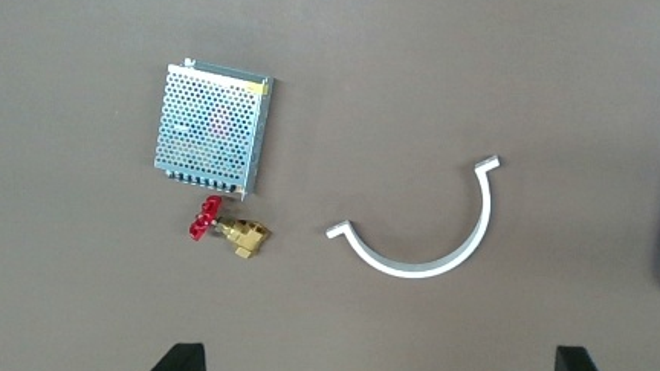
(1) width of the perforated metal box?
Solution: 10.6 cm
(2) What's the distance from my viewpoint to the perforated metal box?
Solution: 60.2 cm
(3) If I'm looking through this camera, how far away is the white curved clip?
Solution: 63.9 cm
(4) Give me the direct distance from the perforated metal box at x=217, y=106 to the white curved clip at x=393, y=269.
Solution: 25.1 cm
